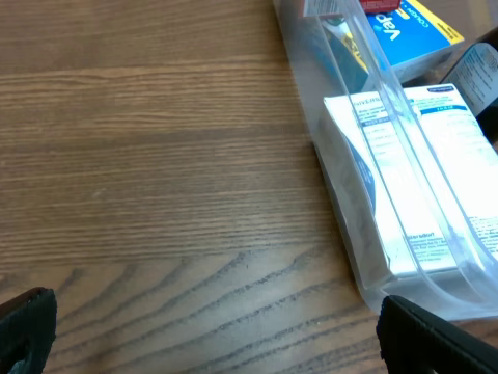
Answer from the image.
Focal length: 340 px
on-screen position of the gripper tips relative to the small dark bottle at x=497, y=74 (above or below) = below
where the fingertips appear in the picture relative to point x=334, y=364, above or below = above
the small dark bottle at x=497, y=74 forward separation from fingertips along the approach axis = 119 millimetres
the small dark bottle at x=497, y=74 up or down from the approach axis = up
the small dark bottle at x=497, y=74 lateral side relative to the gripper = right
